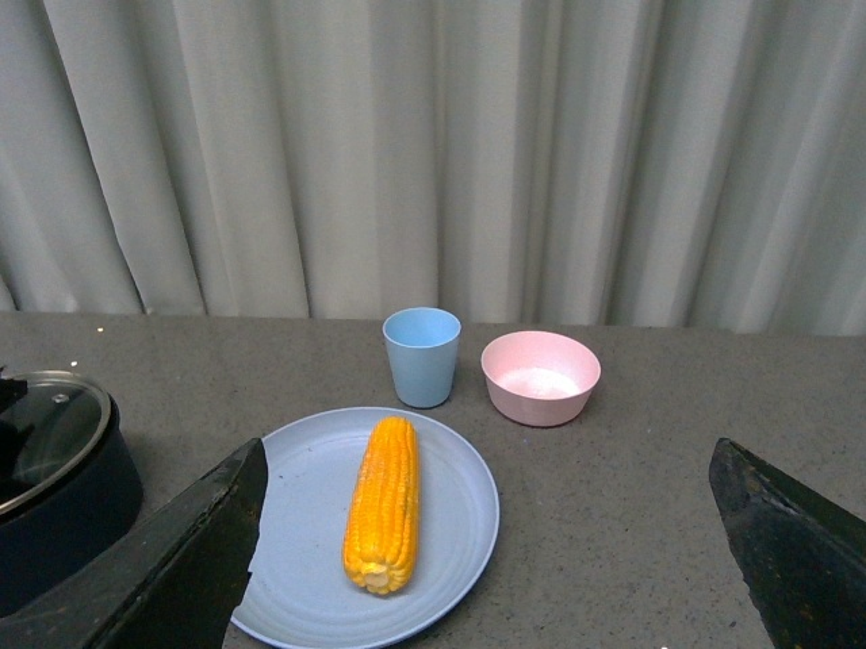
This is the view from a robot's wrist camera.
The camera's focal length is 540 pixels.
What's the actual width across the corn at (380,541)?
0.048 meters.
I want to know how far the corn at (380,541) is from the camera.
0.358 meters.
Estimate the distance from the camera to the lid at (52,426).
0.459 meters.
